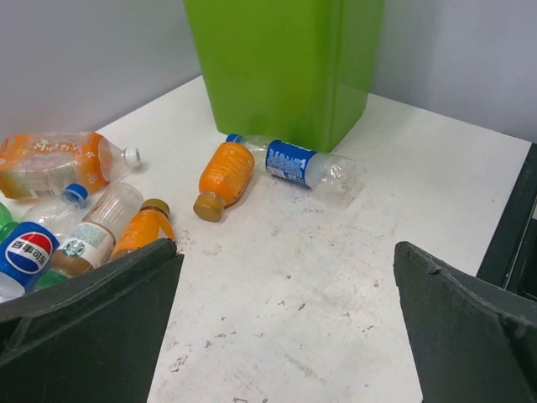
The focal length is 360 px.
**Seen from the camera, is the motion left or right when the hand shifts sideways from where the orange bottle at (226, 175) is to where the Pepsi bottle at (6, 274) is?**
left

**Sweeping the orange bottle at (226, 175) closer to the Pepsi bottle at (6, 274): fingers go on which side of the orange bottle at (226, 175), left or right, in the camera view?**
right

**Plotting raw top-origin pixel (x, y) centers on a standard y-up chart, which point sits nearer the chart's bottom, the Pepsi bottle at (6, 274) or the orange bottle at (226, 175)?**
the orange bottle

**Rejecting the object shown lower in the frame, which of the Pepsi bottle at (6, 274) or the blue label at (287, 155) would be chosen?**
the blue label

